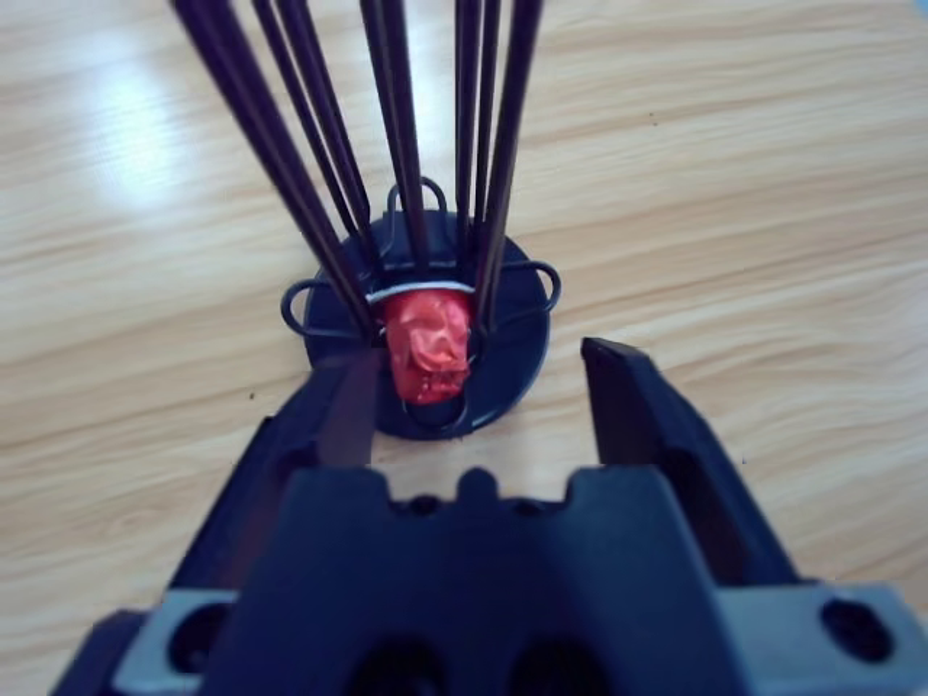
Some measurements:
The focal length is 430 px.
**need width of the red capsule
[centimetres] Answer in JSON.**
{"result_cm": 2.4}

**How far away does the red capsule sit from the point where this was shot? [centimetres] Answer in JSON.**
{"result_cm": 11.9}

